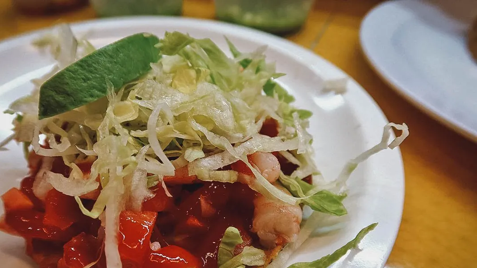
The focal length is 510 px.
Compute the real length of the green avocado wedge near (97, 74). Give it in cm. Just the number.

5.4

